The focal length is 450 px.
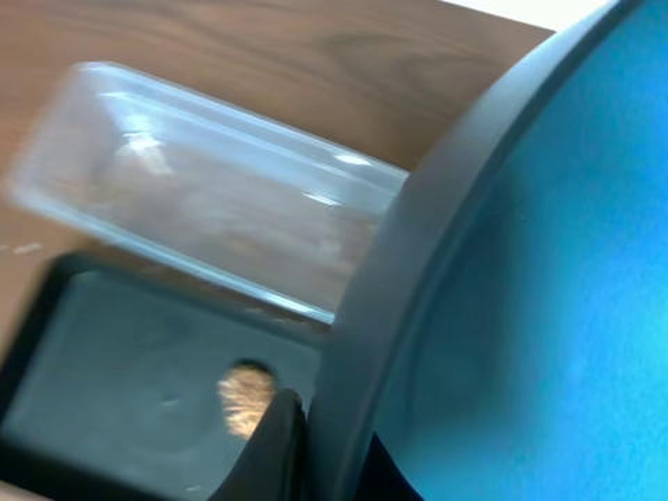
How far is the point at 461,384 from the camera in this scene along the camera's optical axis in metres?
0.122

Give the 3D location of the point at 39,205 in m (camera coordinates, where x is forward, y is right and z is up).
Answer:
(0.332, -0.224, 0.034)

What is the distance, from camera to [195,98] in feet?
1.215

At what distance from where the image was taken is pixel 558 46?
2.79 inches

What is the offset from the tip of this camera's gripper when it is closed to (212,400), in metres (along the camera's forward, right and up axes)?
(0.297, -0.102, -0.098)

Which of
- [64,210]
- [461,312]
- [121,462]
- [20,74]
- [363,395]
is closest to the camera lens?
[363,395]

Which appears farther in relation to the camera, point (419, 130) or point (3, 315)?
point (419, 130)

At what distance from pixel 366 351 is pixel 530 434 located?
9.6 centimetres

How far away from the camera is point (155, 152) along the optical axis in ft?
1.466

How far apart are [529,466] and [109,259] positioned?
0.390 metres

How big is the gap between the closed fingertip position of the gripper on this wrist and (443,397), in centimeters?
4.1

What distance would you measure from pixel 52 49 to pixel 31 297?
0.276 metres

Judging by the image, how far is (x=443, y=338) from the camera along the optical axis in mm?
114

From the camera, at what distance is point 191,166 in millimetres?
446

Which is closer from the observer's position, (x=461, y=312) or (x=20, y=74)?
(x=461, y=312)

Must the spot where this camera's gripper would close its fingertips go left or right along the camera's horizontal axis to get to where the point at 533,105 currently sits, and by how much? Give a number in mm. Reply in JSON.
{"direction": "right", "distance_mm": 33}

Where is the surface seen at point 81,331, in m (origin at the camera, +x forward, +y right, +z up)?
(0.396, -0.228, -0.073)

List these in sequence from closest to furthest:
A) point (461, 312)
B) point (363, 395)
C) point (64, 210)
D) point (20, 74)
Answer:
1. point (363, 395)
2. point (461, 312)
3. point (64, 210)
4. point (20, 74)

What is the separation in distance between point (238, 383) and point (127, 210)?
0.651 ft

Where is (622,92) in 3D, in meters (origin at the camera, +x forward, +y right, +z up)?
(0.109, 0.068, 0.037)

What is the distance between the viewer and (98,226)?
1.153ft

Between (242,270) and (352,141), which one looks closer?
(242,270)

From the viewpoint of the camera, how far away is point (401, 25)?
516 mm

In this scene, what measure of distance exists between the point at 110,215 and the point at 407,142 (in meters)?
0.307

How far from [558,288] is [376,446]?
0.281 ft

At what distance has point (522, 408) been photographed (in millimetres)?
134

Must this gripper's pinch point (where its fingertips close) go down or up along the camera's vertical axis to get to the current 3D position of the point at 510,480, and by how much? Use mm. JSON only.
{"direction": "down", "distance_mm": 35}
